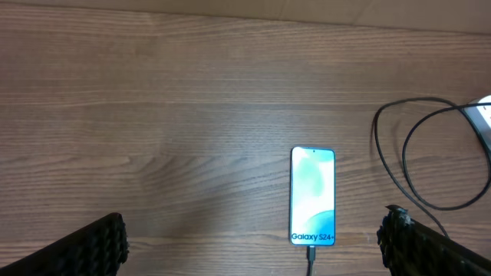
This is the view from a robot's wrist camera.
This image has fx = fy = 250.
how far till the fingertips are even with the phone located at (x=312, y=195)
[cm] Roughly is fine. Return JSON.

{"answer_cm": 26}

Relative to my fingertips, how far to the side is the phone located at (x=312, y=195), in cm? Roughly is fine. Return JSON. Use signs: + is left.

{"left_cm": -11}

